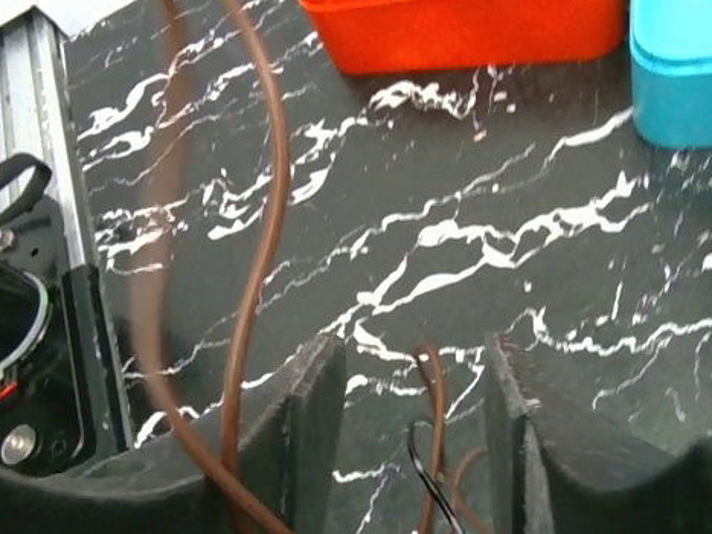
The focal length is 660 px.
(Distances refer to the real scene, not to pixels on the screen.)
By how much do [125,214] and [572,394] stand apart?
299mm

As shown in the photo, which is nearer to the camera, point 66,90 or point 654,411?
point 654,411

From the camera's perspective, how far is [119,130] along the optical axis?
48.1 cm

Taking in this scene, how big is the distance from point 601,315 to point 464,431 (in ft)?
0.261

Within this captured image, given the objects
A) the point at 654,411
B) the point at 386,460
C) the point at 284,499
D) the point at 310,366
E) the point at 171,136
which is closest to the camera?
the point at 284,499

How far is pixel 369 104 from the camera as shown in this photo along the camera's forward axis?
40.2cm

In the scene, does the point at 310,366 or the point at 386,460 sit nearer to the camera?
the point at 310,366

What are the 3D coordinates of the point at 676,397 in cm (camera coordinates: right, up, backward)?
(13.0, -5.3, -25.4)

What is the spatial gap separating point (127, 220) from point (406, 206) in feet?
0.609

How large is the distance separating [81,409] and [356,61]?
250 mm

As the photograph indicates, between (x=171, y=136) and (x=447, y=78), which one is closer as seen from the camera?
(x=447, y=78)

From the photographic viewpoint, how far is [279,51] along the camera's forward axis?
18.03 inches

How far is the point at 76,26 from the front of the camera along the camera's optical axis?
1.884ft

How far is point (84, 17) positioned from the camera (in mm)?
576

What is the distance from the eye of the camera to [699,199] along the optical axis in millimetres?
290

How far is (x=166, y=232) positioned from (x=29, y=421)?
0.125 meters

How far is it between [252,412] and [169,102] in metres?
0.416

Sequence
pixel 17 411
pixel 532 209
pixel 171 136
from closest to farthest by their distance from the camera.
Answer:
pixel 532 209 < pixel 17 411 < pixel 171 136

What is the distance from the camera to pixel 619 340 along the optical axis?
27.4cm

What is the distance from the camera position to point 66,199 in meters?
0.466

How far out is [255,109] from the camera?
438 millimetres

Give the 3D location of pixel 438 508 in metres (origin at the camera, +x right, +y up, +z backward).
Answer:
(0.035, -0.100, -0.271)

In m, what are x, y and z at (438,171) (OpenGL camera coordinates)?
(0.045, 0.052, -0.356)
